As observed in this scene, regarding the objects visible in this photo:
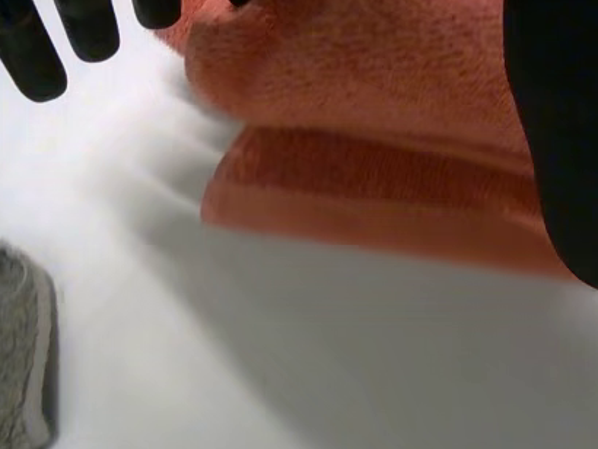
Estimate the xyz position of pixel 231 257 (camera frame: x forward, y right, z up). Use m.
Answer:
(0.190, -0.023, -0.011)

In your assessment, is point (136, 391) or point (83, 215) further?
point (83, 215)

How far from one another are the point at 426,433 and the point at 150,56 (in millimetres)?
224

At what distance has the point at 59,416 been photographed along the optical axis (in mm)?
174

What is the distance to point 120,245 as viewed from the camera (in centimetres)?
21.1

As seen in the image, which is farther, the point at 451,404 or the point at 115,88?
the point at 115,88

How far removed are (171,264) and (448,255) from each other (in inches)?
3.61

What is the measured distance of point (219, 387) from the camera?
0.165 m

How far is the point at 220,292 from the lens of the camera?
183 mm

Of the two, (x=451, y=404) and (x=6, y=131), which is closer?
(x=451, y=404)

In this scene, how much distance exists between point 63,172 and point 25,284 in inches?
2.76

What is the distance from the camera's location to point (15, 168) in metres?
0.284

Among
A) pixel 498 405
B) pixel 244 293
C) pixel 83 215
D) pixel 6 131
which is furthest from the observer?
pixel 6 131

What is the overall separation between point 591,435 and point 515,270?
4.6 cm

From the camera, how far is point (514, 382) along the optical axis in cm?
14.7

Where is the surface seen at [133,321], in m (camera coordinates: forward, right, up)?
(0.187, -0.055, -0.032)

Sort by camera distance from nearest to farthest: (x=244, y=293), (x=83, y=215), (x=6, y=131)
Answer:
1. (x=244, y=293)
2. (x=83, y=215)
3. (x=6, y=131)

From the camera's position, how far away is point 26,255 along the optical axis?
21.3cm

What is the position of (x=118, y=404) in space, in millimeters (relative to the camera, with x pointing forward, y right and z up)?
(170, -55, -55)

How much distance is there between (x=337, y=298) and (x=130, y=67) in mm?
183

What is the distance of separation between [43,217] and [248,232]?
108 millimetres

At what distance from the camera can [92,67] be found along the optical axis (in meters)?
0.310

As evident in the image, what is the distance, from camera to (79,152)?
26.4 centimetres
